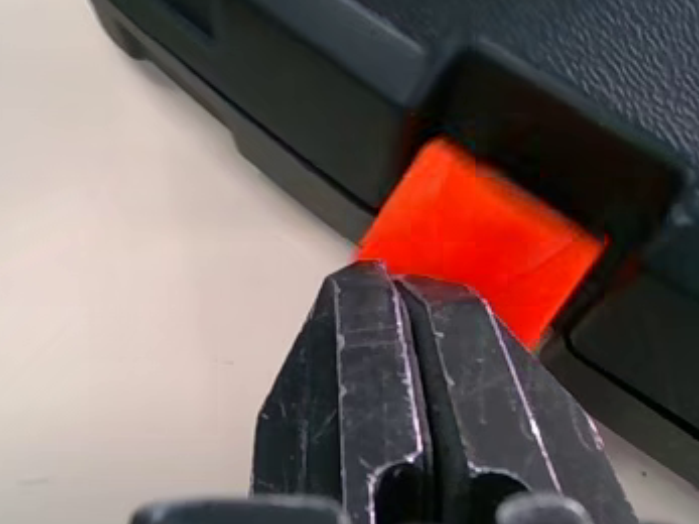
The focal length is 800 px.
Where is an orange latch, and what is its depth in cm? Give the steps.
Pixel: (486, 234)
Opposite edges: (391, 193), (567, 300)
Apparent span = sqrt((567 - 391)**2 + (300 - 193)**2) = 206 px
Real span ~ 3.0 cm
Depth = focal length * real span / apparent span = 800 * 3.0 / 206 = 11.7 cm
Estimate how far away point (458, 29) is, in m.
0.113
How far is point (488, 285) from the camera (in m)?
0.117
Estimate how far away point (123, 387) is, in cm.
15.7
